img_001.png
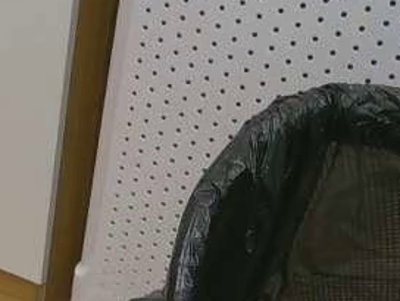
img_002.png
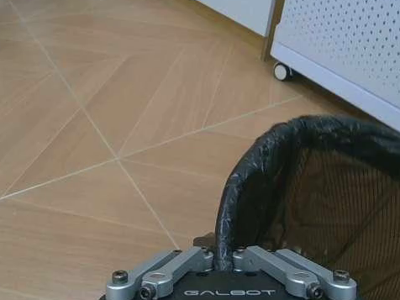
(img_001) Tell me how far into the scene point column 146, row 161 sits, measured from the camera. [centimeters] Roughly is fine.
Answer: about 59cm
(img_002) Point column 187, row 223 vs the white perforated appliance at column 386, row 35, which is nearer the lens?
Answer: point column 187, row 223
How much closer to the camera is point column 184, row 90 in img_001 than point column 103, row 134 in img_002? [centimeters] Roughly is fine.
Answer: 14cm
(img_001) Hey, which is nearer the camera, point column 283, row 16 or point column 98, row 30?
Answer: point column 283, row 16
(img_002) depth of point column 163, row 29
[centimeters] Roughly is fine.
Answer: about 112cm
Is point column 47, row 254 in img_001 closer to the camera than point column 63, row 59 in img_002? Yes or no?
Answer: yes
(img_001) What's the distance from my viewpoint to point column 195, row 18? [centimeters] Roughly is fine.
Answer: about 53cm
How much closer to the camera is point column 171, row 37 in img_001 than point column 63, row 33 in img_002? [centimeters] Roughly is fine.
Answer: 53cm
